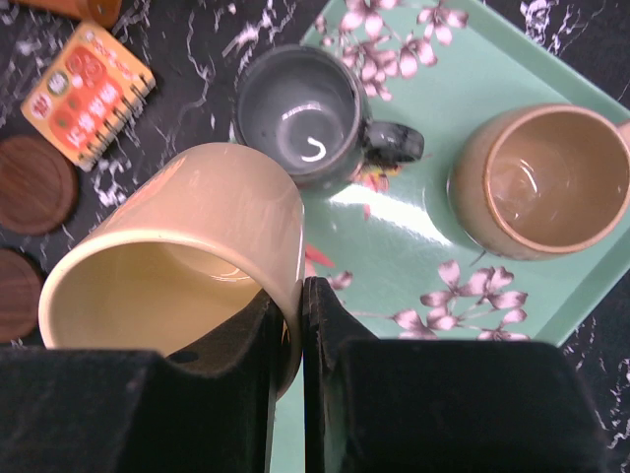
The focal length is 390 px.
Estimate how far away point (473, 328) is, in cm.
32.1
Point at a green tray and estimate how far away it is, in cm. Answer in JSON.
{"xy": [390, 245], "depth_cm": 32.2}
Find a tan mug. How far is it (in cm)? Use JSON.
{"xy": [538, 184], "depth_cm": 28.8}
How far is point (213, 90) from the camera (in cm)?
33.1
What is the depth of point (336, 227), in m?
0.325
